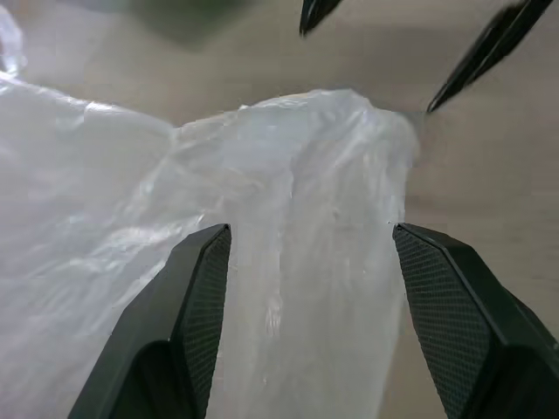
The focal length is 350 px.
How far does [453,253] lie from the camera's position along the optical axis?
7.5 cm

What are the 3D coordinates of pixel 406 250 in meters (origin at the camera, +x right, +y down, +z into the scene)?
(0.036, 0.011, 0.097)

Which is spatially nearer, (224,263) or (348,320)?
(224,263)

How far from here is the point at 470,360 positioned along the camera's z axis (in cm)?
6.4

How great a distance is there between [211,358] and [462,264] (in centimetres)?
5.7

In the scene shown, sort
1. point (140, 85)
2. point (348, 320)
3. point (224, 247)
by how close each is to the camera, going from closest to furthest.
1. point (224, 247)
2. point (348, 320)
3. point (140, 85)

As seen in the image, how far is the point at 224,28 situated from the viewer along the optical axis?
0.277 meters

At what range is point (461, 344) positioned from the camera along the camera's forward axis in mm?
66

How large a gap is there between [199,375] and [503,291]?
6.1 cm

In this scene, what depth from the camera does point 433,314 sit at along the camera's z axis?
7.8 cm

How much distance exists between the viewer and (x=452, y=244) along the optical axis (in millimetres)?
78

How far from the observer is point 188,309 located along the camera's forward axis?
63 mm

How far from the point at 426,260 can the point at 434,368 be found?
25 mm

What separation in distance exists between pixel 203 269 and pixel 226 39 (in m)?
0.245

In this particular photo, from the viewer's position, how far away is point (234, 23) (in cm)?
27.8

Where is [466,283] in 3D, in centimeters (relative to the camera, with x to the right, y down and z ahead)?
(3.7, 1.4, 6.7)

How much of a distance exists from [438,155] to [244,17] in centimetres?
19.6

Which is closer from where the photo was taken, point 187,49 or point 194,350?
point 194,350

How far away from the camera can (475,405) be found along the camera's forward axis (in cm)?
6.3

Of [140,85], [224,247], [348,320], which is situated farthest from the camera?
[140,85]

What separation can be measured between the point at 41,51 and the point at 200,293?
332 mm

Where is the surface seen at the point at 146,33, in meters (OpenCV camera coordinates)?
(-0.113, -0.152, 0.290)

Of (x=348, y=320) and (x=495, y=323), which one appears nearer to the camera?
(x=495, y=323)
